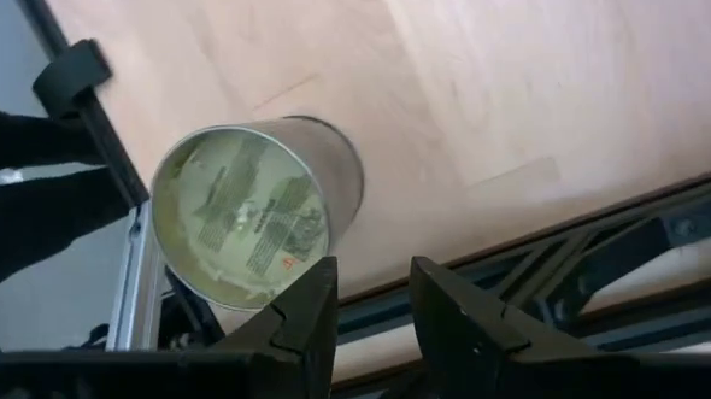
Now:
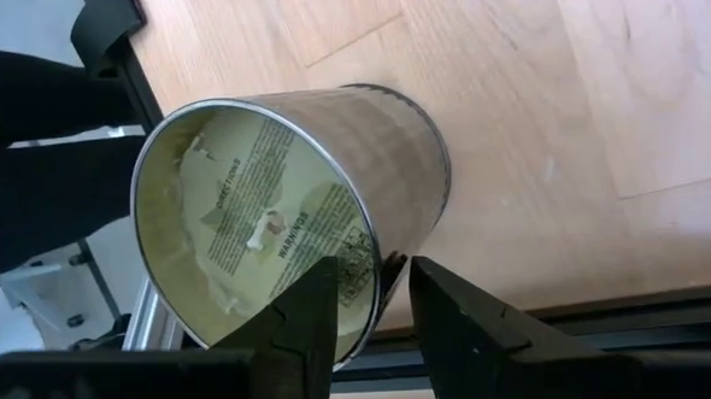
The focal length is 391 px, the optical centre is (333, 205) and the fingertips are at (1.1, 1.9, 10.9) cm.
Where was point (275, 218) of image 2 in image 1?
[252, 206]
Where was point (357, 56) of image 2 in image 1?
[290, 100]
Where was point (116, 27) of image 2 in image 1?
[82, 79]
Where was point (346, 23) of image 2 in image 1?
[280, 78]
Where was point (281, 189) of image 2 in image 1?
[256, 185]
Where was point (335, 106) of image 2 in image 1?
[292, 128]
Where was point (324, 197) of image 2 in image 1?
[286, 187]
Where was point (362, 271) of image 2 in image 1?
[314, 234]
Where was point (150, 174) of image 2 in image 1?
[162, 179]
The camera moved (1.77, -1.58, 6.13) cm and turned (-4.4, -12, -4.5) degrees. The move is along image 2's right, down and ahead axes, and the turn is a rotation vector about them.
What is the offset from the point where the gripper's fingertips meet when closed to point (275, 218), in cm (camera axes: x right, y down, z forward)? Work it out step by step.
Same point in image 1: (252, 206)
Lens distortion: small
With the camera's turn undone = (252, 206) rotated by (4.4, 12, 4.5) degrees = (336, 173)
Parallax in x = 336 - 275 = 61 px
Pixels from centre = 336 - 333 = 3 px
Depth = (focal length * move right - pixels from centre * move ahead) / parallax = (391 * 1.77 - 3 * 6.13) / 61 = (692.07 - 18.39) / 61 = 673.68 / 61 = 11.0 cm
Right of the camera = (x - centre x) * depth / focal length = (275 - 333) * 11.0 / 391 = -1.6 cm
Down from the camera = (y - centre y) * depth / focal length = (218 - 205) * 11.0 / 391 = 0.4 cm
From the fingertips = (right, down, depth) - fingertips = (-1.6, 0.4, 11.0) - (1.1, 1.9, 10.9) = (-2.7, -1.5, 0.1) cm
Would closing now pinch that exact spot? maybe
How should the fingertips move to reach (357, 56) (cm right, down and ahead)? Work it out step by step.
Same point in image 1: (290, 100)
Lens distortion: small
With the camera's turn undone = (290, 100) rotated by (4.4, 12, 4.5) degrees = (382, 67)
Parallax in x = 382 - 357 = 25 px
Pixels from centre = 382 - 333 = 49 px
Depth = (focal length * move right - pixels from centre * move ahead) / parallax = (391 * 1.77 - 49 * 6.13) / 25 = (692.07 - 300.37) / 25 = 391.7 / 25 = 15.7 cm
Right of the camera = (x - centre x) * depth / focal length = (357 - 333) * 15.7 / 391 = 1.0 cm
Down from the camera = (y - centre y) * depth / focal length = (56 - 205) * 15.7 / 391 = -6.0 cm
From the fingertips = (right, down, depth) - fingertips = (1.0, -6.0, 15.7) - (1.1, 1.9, 10.9) = (-0.1, -7.9, 4.8) cm
Would closing now pinch that exact spot? no
